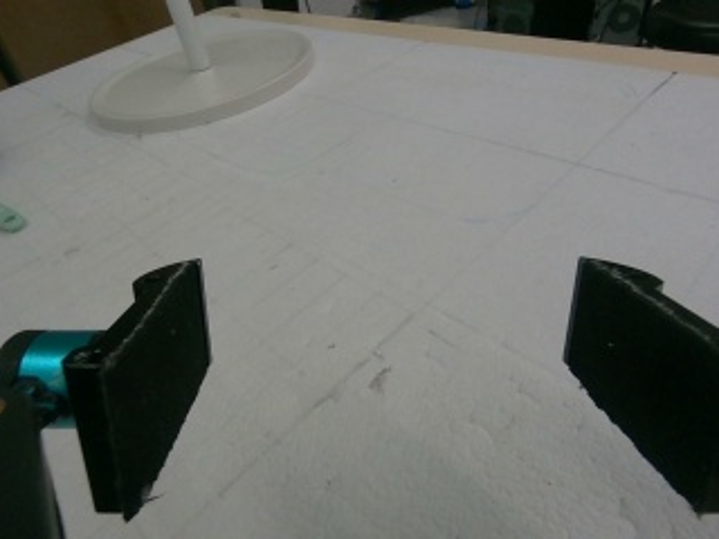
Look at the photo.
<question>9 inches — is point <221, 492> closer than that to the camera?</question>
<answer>Yes.</answer>
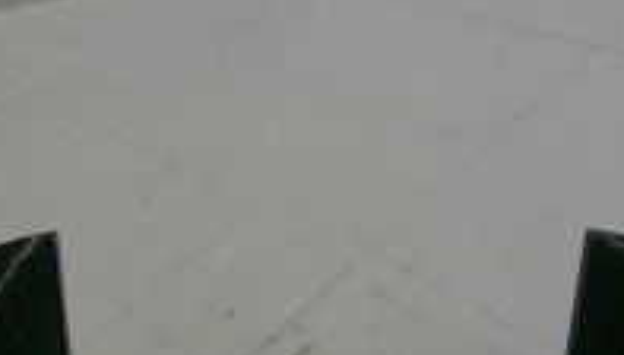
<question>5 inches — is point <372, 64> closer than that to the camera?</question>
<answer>No.</answer>
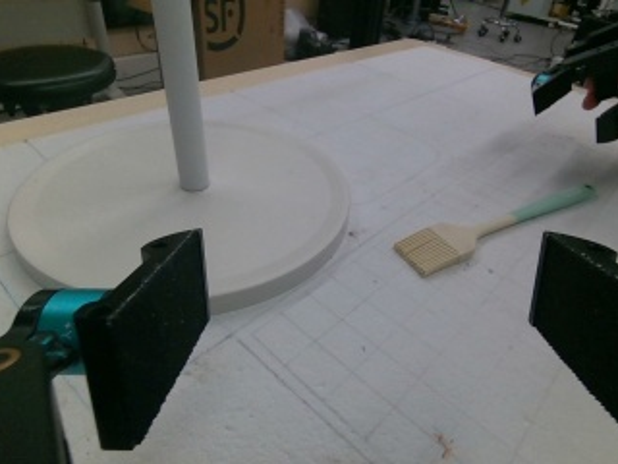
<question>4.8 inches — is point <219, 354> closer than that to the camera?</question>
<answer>No.</answer>
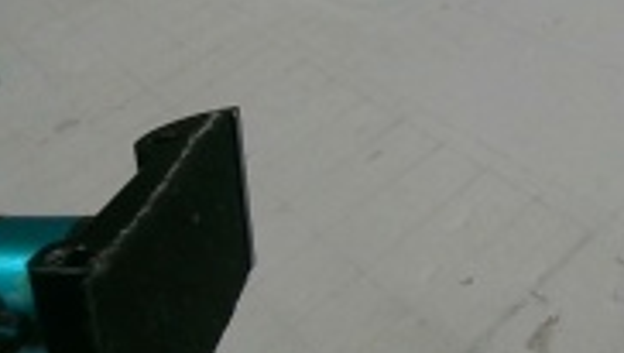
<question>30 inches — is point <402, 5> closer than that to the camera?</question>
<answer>Yes.</answer>
